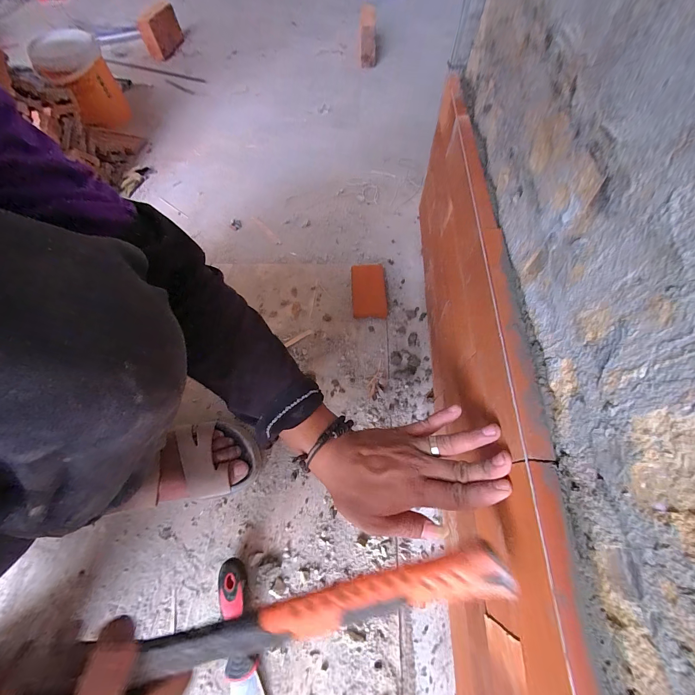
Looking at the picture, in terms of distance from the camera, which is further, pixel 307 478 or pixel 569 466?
pixel 307 478

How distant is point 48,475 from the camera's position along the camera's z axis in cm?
11.9

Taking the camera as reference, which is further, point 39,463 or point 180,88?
point 180,88

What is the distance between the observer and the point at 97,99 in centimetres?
80.4

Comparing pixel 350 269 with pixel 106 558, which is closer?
pixel 106 558

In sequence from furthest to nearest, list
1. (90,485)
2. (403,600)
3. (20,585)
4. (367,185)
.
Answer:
(367,185)
(20,585)
(403,600)
(90,485)

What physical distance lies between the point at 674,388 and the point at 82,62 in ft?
4.326

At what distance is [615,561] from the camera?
0.544 ft

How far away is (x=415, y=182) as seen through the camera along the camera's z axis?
727 millimetres

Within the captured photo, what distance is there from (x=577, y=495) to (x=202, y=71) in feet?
4.897

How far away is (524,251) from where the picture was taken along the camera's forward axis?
28.0 cm

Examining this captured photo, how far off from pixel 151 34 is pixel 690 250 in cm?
154.4

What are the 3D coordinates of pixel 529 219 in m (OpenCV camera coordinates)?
(0.166, -0.117, 0.274)

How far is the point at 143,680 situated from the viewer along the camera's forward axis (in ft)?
0.623

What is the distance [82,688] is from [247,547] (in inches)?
9.10

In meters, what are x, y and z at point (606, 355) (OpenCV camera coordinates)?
(0.155, 0.005, 0.180)

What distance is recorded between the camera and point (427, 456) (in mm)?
274

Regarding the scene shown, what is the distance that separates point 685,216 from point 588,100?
0.431 feet

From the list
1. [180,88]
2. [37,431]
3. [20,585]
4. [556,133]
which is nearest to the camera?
[37,431]

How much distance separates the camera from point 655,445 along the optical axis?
0.149 m

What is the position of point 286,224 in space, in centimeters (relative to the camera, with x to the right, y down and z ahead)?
(-13.7, -27.7, 67.5)

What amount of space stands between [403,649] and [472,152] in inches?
24.32

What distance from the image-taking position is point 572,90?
227mm
